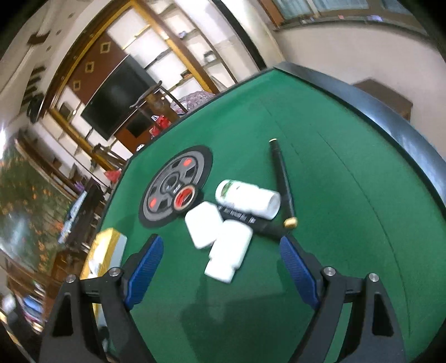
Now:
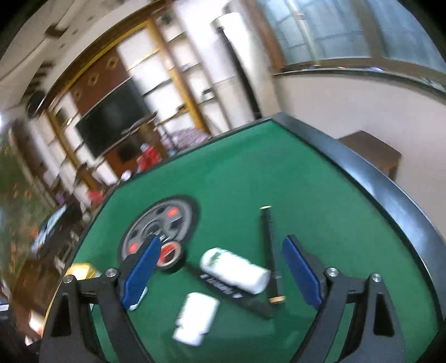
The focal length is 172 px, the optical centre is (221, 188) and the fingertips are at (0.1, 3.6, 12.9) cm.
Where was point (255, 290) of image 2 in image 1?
[268, 215]
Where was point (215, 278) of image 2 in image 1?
[230, 208]
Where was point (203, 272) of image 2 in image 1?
[218, 204]
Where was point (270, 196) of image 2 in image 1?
[277, 132]
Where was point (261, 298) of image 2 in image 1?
[274, 221]
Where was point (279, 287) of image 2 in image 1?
[291, 208]
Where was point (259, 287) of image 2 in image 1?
[271, 211]
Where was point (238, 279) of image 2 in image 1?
[250, 204]
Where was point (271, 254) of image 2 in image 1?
[282, 179]
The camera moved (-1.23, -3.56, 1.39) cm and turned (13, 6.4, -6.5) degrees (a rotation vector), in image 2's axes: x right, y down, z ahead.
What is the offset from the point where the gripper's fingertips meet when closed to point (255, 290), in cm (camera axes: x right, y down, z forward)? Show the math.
Same point in image 1: (268, 215)
Lens distortion: too large to triangulate
Depth by eye ≈ 15.2 cm
Right of the camera ≈ 3.5 cm
Down from the camera ≈ 10.5 cm
From the fingertips = (right, down, depth) - fingertips = (3.5, 10.5, 15.2) - (0.1, 3.6, 12.9) = (3.4, 6.9, 2.3) cm
Between the fingers? no
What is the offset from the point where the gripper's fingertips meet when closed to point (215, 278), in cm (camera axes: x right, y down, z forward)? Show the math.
Same point in image 1: (230, 208)
Lens distortion: too large to triangulate
Depth by eye ≈ 18.6 cm
Right of the camera ≈ -0.7 cm
Down from the camera ≈ 10.8 cm
From the fingertips = (right, down, depth) - fingertips = (-0.7, 10.8, 18.6) - (0.1, 3.6, 12.9) = (-0.8, 7.2, 5.7) cm
Between the fingers? no
